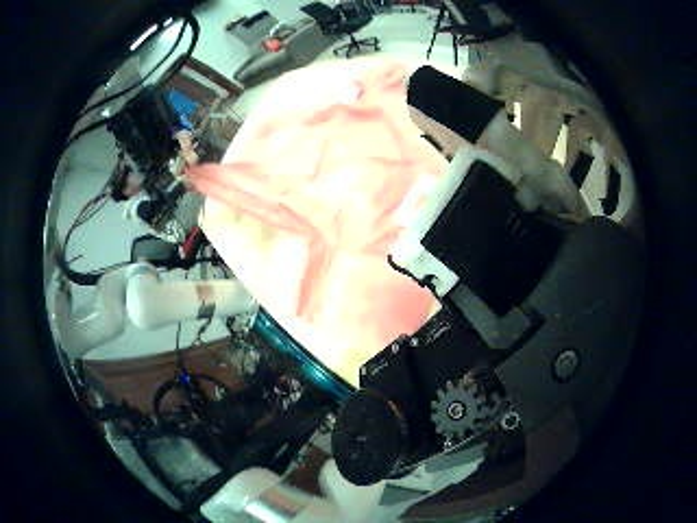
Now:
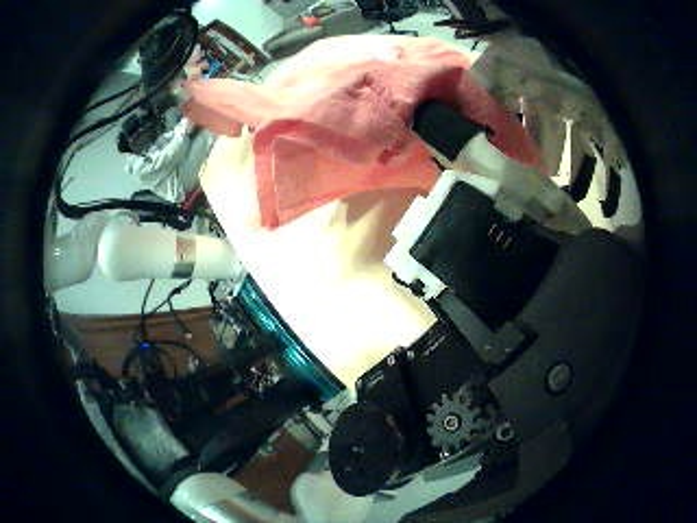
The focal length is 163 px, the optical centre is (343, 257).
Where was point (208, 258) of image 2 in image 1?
[225, 298]
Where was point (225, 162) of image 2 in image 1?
[223, 209]
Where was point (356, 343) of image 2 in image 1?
[356, 351]
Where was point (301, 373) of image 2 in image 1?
[319, 384]
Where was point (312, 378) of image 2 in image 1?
[328, 386]
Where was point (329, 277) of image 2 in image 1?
[328, 303]
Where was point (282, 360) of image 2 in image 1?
[301, 377]
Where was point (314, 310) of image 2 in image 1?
[320, 330]
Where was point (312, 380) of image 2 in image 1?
[329, 388]
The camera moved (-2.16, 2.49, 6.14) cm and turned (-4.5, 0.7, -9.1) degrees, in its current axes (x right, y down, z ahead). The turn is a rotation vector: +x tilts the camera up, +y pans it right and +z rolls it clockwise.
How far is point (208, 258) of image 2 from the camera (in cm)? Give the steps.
Match in image 1: (225, 298)
Lens distortion: too large to triangulate
Depth by eye ≈ 27.6 cm
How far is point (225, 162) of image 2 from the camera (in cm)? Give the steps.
Match in image 1: (223, 209)
Lens distortion: too large to triangulate
Depth by eye ≈ 37.3 cm
